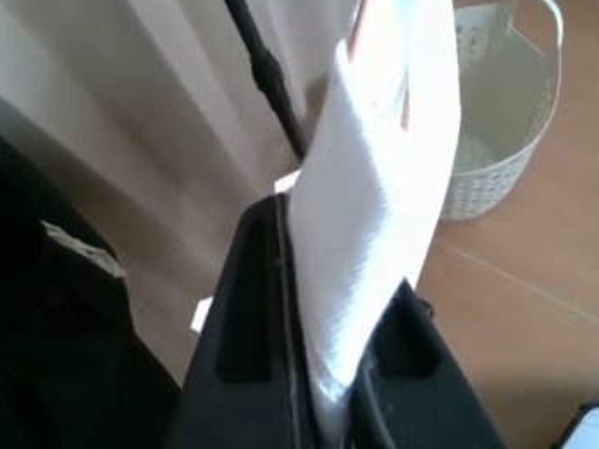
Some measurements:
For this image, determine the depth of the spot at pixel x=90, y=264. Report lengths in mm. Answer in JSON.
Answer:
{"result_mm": 511}
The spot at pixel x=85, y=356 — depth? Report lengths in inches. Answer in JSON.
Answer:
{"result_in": 16.4}
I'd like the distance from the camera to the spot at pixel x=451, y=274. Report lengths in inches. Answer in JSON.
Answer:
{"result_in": 50.3}
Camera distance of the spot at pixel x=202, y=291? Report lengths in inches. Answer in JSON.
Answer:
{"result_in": 50.1}
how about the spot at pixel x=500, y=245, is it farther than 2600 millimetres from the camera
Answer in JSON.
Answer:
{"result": false}
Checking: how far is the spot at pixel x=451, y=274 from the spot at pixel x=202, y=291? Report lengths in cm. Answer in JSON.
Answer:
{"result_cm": 56.5}
